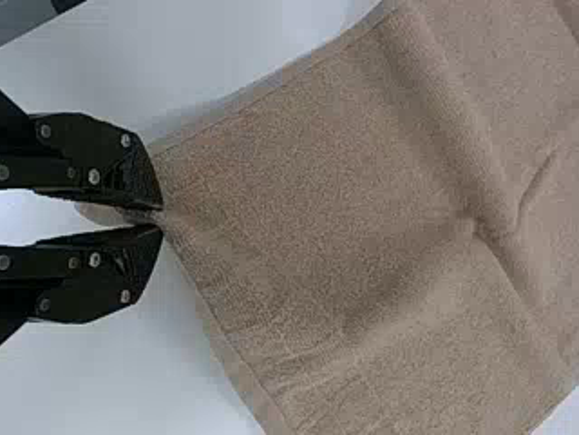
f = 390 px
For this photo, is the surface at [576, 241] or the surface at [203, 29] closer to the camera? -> The surface at [203, 29]
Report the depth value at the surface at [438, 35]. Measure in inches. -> 10.8 inches
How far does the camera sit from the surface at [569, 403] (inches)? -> 12.1 inches
